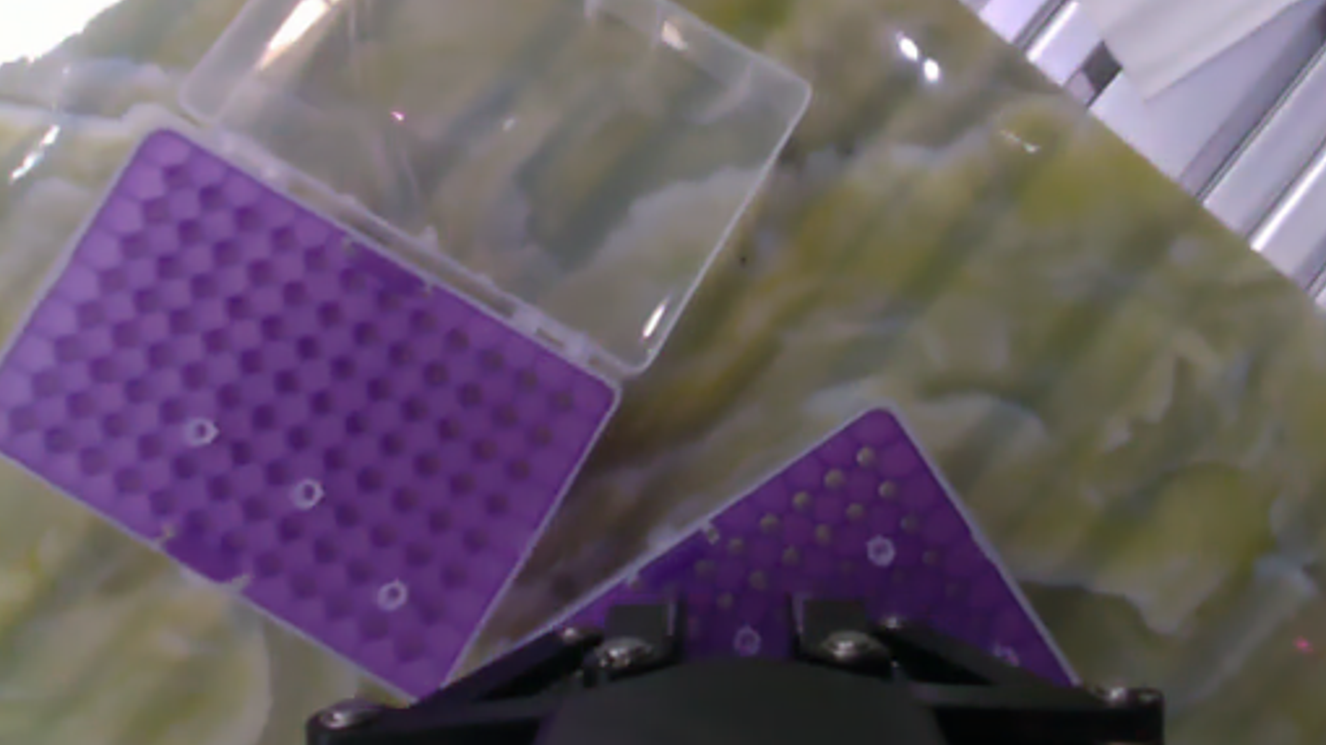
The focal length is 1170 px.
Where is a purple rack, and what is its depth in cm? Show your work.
Location: (256, 392)
Endpoints: (55, 273), (527, 550)
Apparent size = √((527 - 55)² + (550 - 273)²) = 547 px
Real size ≈ 12.0 cm
Depth = focal length × real size / apparent size = 1170 × 12.0 / 547 = 25.7 cm
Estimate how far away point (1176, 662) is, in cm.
31.0
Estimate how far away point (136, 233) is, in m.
0.261
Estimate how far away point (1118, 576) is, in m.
0.310
